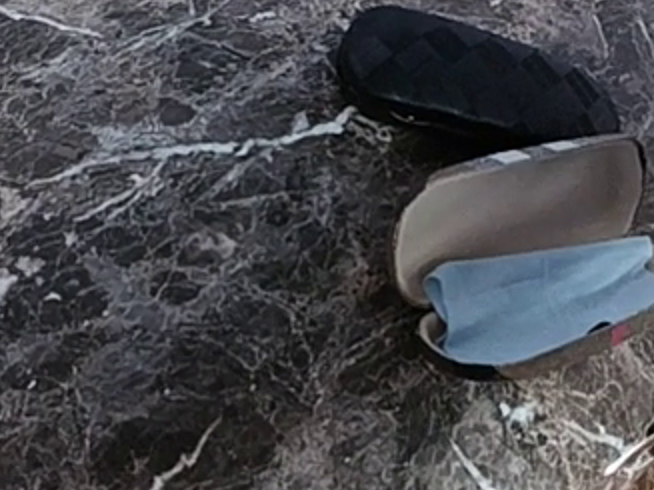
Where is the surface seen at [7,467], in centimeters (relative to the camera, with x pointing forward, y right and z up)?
(21.6, -11.2, -7.9)

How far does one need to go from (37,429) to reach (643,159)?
308 mm

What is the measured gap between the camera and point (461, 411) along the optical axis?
0.283m

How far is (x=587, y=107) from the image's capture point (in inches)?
13.33

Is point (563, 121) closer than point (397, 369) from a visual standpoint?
No

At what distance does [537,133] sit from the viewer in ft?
1.071

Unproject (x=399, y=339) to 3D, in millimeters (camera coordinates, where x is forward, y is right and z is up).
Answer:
(289, 30, -40)

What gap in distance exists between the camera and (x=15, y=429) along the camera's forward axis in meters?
0.223

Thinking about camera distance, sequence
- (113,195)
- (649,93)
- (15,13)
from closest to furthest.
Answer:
(113,195)
(15,13)
(649,93)

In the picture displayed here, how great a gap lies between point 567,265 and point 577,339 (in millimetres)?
54

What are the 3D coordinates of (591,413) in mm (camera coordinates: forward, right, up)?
(303, 124, -80)

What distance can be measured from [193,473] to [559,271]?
186mm

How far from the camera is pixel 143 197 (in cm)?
27.9

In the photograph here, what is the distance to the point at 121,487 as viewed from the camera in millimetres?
227

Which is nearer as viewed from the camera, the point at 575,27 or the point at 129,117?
the point at 129,117

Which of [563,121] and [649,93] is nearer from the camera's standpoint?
[563,121]

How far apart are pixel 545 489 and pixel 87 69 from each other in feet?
0.914

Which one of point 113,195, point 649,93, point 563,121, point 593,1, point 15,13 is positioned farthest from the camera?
point 593,1

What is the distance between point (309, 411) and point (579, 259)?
150 millimetres

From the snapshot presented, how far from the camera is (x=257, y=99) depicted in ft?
1.048

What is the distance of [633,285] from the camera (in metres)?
0.315

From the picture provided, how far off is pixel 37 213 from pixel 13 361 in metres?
0.062

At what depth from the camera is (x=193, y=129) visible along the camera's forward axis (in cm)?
30.1
